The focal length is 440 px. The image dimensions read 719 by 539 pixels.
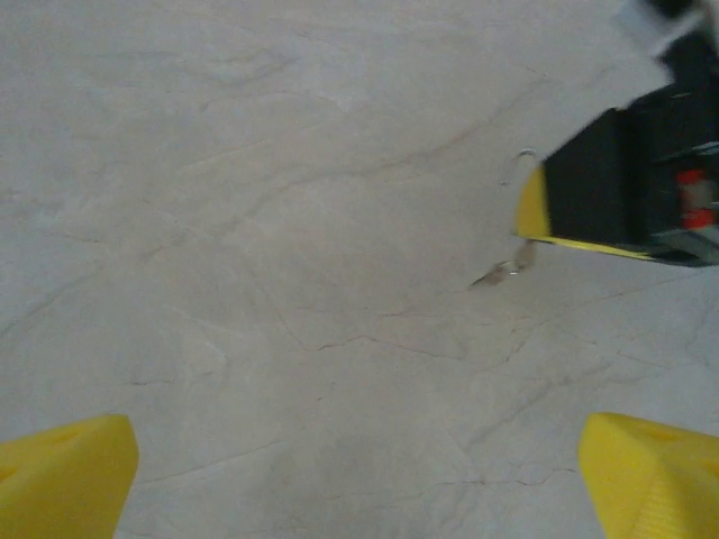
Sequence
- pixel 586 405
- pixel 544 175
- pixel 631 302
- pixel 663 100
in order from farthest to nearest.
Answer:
pixel 631 302 → pixel 586 405 → pixel 544 175 → pixel 663 100

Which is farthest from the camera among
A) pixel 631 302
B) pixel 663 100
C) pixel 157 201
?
pixel 157 201

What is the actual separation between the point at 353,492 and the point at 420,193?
0.631 feet

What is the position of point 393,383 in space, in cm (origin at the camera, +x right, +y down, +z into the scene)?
(2.4, 6.5, 25.7)

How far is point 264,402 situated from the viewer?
0.826ft

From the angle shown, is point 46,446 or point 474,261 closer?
point 46,446

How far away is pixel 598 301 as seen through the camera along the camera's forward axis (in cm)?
27.8

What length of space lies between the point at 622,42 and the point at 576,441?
0.33 m

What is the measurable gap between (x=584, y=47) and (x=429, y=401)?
1.053ft

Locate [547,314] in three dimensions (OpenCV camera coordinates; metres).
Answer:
(0.121, 0.027, 0.274)

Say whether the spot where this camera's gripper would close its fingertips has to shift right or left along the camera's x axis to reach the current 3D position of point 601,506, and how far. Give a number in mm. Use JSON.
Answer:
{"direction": "right", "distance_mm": 48}

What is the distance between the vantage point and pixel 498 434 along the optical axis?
247 mm

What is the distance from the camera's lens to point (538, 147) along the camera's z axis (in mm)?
324

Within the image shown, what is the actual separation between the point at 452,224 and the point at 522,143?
0.09m

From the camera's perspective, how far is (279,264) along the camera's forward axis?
28.5 cm

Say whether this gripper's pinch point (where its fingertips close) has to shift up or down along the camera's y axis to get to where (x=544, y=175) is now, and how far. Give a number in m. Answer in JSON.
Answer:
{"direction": "up", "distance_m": 0.079}

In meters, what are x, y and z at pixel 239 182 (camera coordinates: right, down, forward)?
(-0.079, -0.062, 0.308)

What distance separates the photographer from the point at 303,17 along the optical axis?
0.37 m

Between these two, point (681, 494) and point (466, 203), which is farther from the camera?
point (466, 203)

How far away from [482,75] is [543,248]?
154 millimetres

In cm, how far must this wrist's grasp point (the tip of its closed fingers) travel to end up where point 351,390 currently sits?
16.6

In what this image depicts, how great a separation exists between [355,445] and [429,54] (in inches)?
11.93

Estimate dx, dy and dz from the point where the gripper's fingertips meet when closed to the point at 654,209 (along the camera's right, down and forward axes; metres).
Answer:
(0.102, -0.056, 0.056)

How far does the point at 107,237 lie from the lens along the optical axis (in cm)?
29.1

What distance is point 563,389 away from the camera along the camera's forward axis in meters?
0.26

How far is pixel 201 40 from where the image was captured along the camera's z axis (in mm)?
361

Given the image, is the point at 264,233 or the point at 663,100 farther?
the point at 264,233
